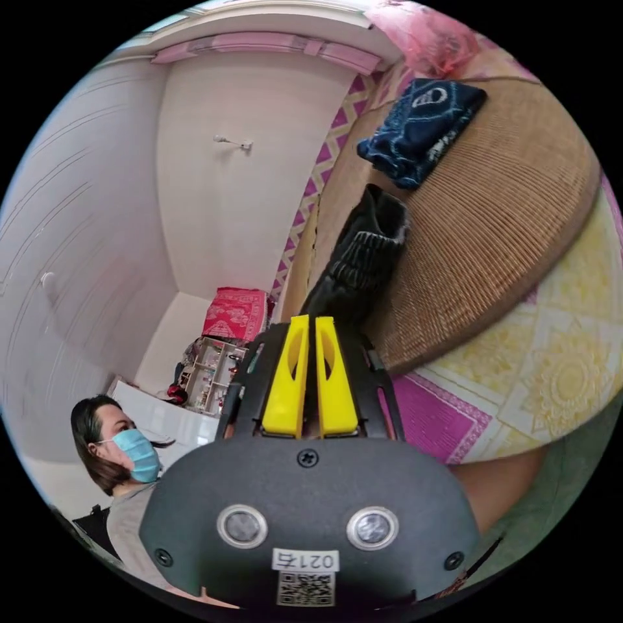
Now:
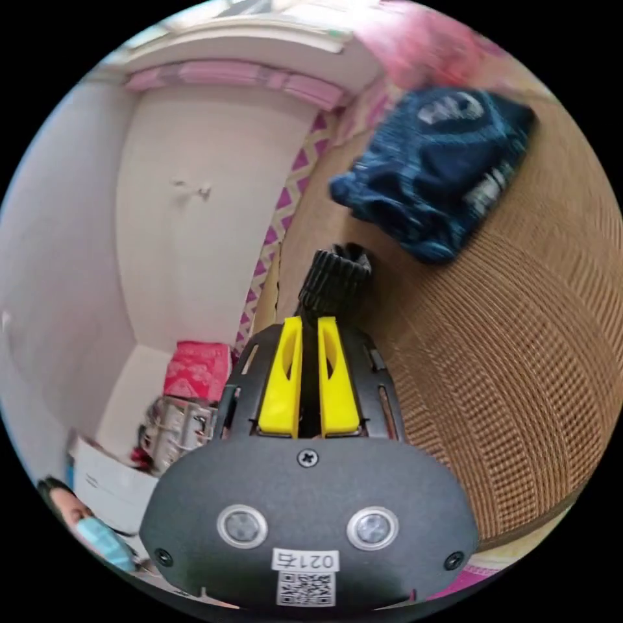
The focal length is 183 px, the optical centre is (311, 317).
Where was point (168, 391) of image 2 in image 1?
[207, 332]
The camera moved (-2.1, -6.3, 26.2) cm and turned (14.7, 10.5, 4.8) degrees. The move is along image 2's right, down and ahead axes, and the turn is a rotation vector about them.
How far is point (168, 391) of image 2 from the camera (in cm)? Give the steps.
Same point in image 1: (207, 332)
Lens distortion: too large to triangulate
Estimated depth ≈ 390.0 cm
